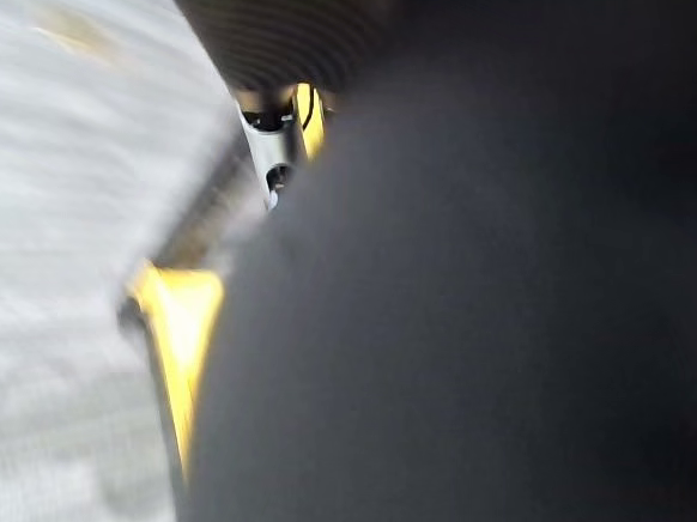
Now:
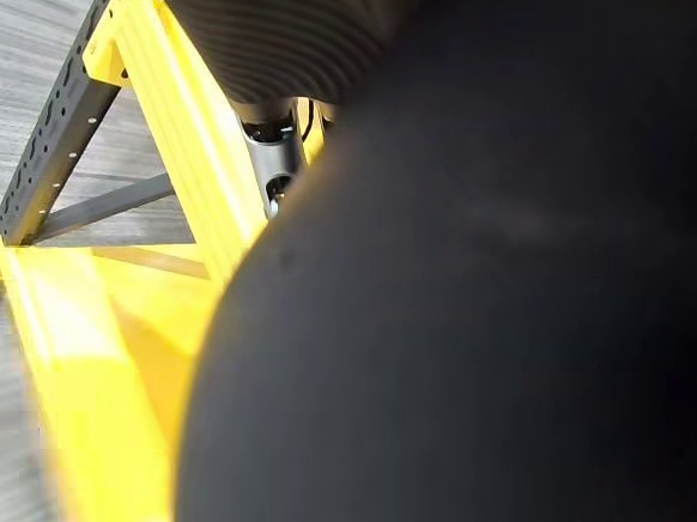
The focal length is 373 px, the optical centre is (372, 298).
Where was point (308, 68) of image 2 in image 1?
on the gripper
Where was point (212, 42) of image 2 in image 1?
on the gripper
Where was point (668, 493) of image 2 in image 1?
on the gripper
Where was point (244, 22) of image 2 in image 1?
on the gripper
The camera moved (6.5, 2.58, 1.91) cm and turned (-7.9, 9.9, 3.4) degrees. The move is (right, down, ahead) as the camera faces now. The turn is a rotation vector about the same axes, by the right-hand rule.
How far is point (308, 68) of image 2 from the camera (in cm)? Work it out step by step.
In image 1: it moves with the camera, so can't triangulate
Depth ~ 7.5 cm
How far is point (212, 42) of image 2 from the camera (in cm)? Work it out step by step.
In image 1: it moves with the camera, so can't triangulate
Depth ~ 7.1 cm
